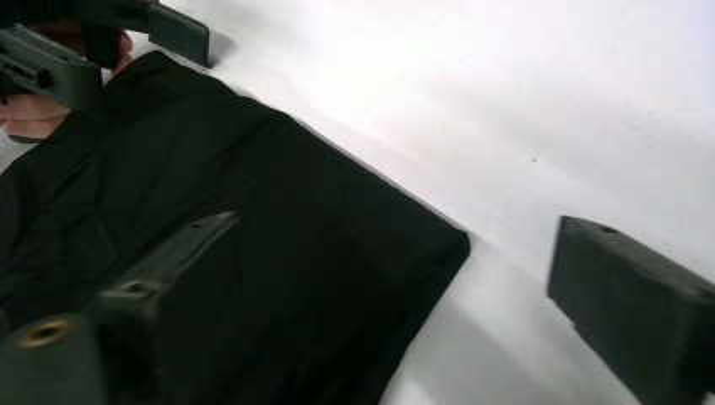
1. What's farther from the viewpoint: the spot at pixel (678,250) or the spot at pixel (218,75)?
The spot at pixel (218,75)
2. Compute the depth of the spot at pixel (618,299) in camera coordinates. (Unit: metres)
0.070 m
3. How far does the spot at pixel (678,250) sit from the spot at pixel (618,299)? (Unit: metres)
0.050 m
4. Which is closer to where the photo was taken from, the spot at pixel (152,63) or the spot at pixel (392,205)?
The spot at pixel (392,205)
5. Where along the depth axis is the spot at pixel (582,216), counting from the camera? (Unit: metres)
0.113 m
6. From this vantage point, how far off is the spot at pixel (311,107)? (Unit: metres)
0.178 m
